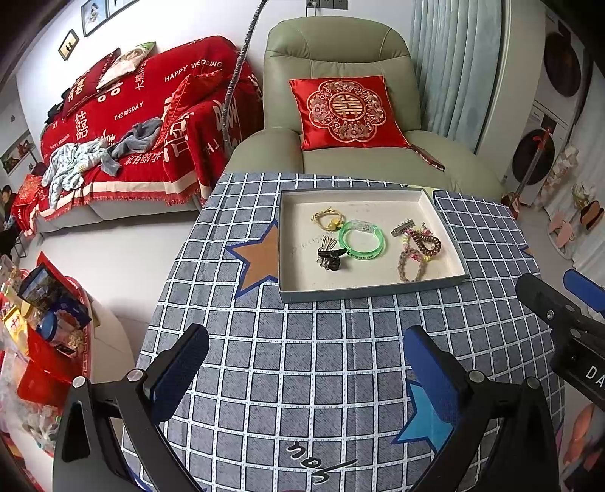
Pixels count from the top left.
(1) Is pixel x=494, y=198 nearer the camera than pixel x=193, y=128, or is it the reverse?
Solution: Pixel x=494, y=198 sits closer.
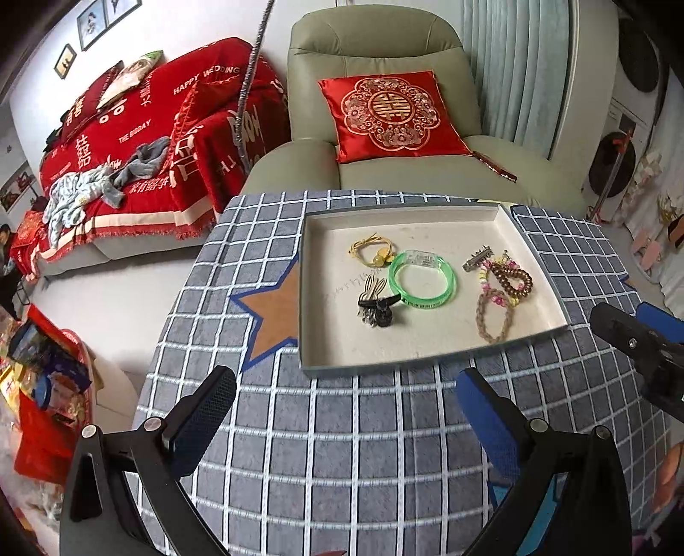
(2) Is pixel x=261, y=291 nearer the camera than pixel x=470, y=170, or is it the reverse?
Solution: Pixel x=261, y=291 sits closer.
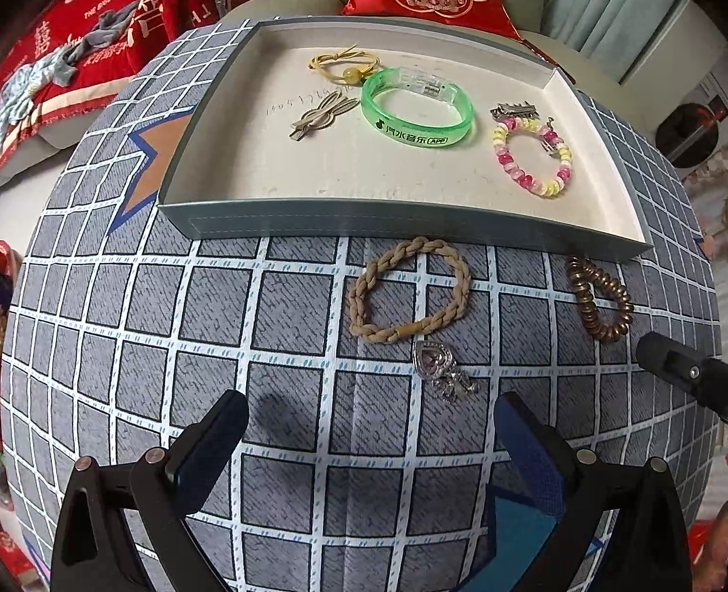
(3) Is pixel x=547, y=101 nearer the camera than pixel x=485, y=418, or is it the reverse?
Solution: Pixel x=485, y=418 sits closer.
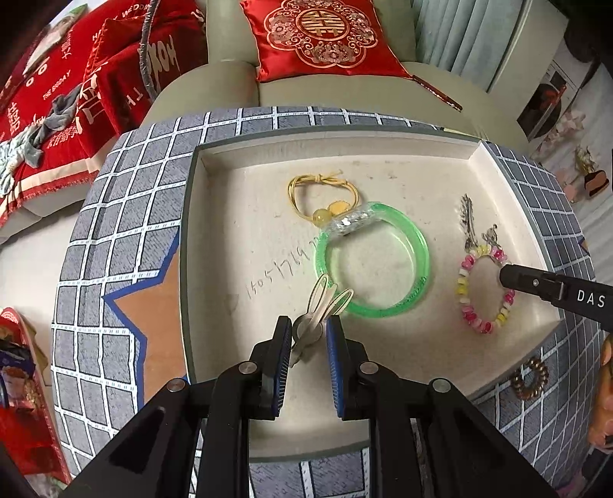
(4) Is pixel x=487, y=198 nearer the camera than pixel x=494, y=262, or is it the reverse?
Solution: Pixel x=494, y=262 sits closer.
